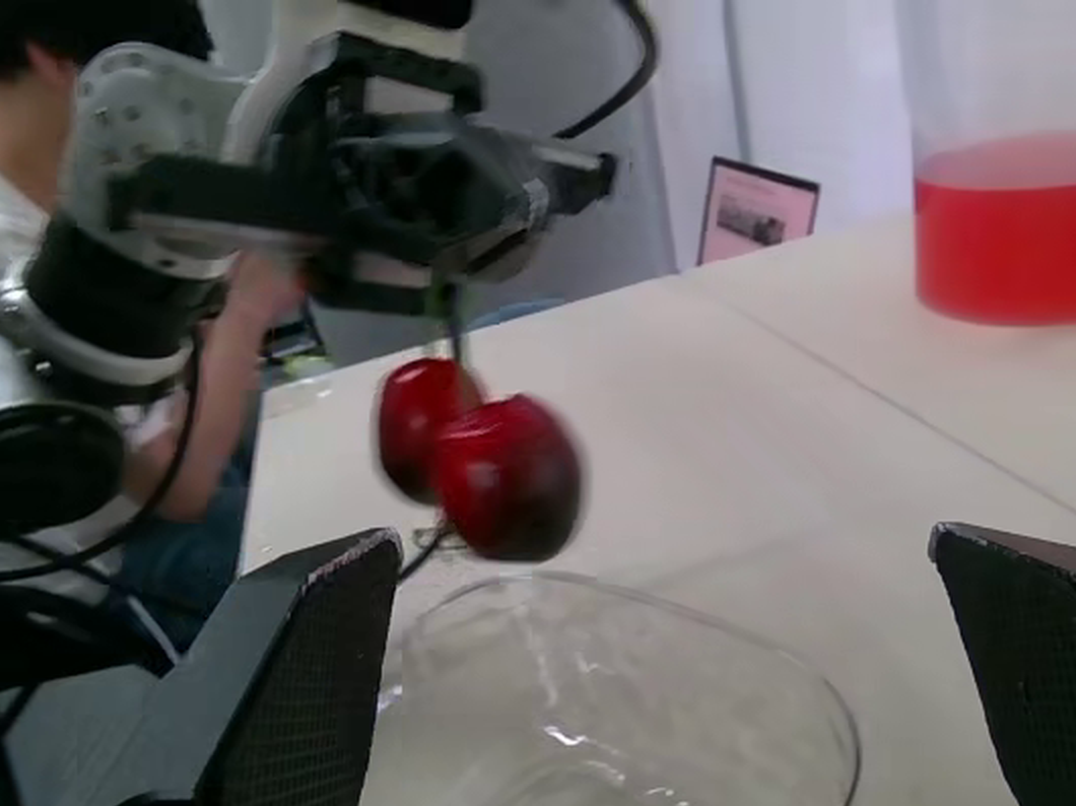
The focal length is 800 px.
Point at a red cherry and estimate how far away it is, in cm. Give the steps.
Pixel: (508, 478)
Opposite edges: (508, 400), (508, 561)
Size in pixels = 561 - 400 = 161 px
Actual size ≈ 2.9 cm
Depth = focal length * actual size / size in pixels = 800 * 2.9 / 161 = 14.4 cm
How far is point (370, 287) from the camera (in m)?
0.196
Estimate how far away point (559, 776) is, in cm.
29.0
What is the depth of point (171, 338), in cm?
30.5
